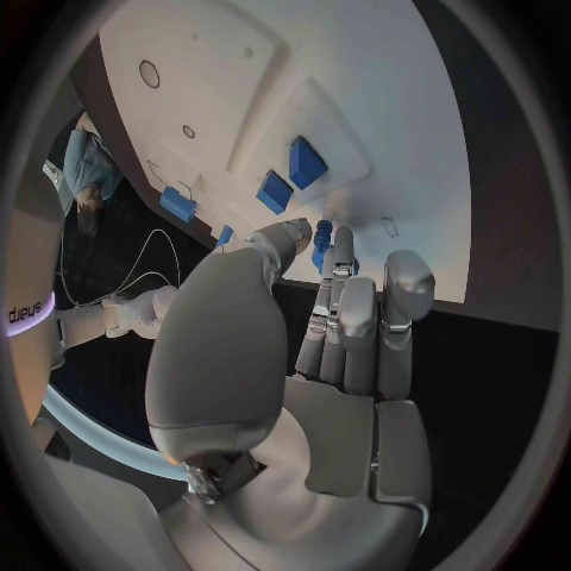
Input: Is the spot at <314, 182> less than 9.4 inches from the camera? Return a boolean.
Output: True
Input: What is the distance between the spot at <399, 243> and the spot at <239, 225>, measured point to point (inches)? Digits only.
Output: 8.1
Input: What's the camera depth reading for the spot at <399, 243> (inches)? Digits only.
Output: 4.5
Input: How far is the spot at <239, 124> located from the spot at <287, 169> (inches)? Digits only.
Output: 1.5
Input: Which is nearer to us in this shot, the spot at <188, 155> or the spot at <239, 225>?
Output: spot at <188, 155>
Input: Please report the distance between the lens and the spot at <355, 142>. [inches] Digits only.
Output: 2.7
Input: From the camera, how far is the spot at <239, 124> (inches)? Digits only.
Output: 3.1
